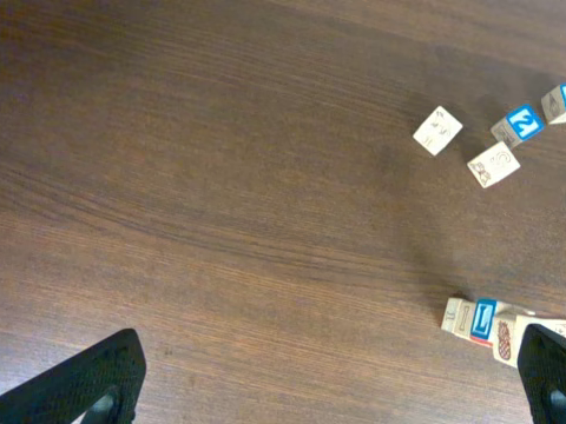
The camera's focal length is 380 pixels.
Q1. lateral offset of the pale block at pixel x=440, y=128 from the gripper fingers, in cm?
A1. Right by 10.1 cm

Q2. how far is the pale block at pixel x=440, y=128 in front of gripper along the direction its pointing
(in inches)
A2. 11.5 in

